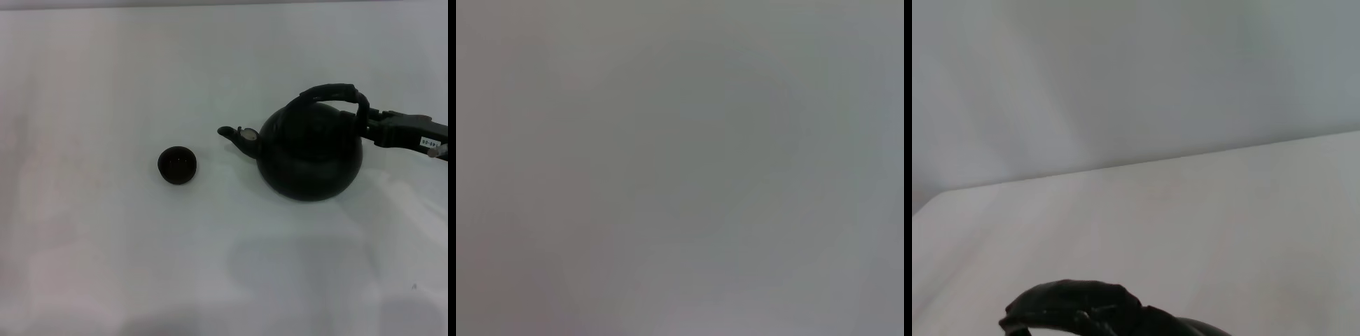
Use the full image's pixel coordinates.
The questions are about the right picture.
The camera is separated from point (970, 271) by 54 cm.
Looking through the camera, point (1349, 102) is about 42 cm away.
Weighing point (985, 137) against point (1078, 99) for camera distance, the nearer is point (1078, 99).
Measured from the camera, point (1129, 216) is 48 cm away.
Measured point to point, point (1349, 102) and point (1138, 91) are 23 cm apart.
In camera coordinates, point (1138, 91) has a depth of 51 cm.
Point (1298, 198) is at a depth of 38 cm.
